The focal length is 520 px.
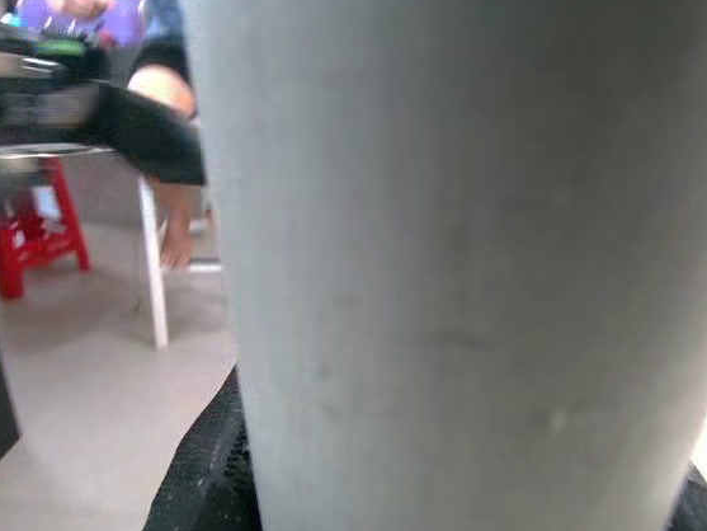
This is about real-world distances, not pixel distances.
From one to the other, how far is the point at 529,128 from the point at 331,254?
2.1 centimetres

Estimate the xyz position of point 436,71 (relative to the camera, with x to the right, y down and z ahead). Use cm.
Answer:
(0.7, -1.5, 4.1)

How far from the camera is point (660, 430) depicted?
5.5 centimetres

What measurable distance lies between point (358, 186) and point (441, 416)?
0.081 feet

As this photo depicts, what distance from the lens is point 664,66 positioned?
0.128 ft

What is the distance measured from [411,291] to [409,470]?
2.1 centimetres

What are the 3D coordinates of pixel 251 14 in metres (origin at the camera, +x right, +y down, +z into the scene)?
(-0.009, -0.022, 0.044)

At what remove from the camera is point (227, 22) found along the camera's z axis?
46 millimetres

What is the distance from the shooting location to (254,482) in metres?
0.063

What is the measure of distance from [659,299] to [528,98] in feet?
0.076

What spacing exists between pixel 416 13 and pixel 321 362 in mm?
34

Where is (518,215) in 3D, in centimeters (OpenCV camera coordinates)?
(1.4, -0.4, 4.4)

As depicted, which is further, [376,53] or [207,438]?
[207,438]

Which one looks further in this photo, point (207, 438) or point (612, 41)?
point (207, 438)

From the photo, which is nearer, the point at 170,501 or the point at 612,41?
the point at 612,41

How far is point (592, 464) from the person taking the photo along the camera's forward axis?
0.054 m

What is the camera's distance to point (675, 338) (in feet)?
0.163

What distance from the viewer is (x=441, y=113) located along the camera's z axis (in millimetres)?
42

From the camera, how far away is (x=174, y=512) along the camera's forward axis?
2.32 inches

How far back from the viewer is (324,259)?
0.049 metres
